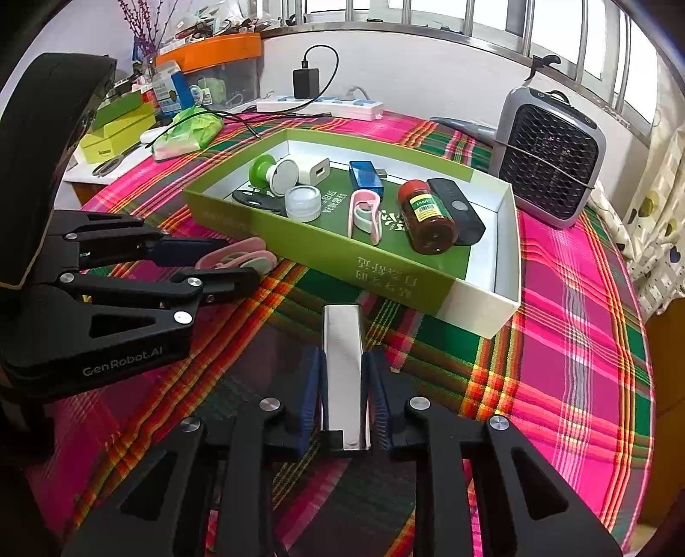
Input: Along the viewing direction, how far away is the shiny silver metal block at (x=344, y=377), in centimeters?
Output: around 11.1 cm
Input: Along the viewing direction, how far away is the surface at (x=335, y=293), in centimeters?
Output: around 15.3 cm
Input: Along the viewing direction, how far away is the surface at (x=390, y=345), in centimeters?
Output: around 13.2 cm
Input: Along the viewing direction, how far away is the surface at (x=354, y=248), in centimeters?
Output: around 13.2 cm
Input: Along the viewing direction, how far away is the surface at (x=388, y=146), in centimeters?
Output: around 21.9 cm
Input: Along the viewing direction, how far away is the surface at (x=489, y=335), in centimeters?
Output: around 13.0 cm
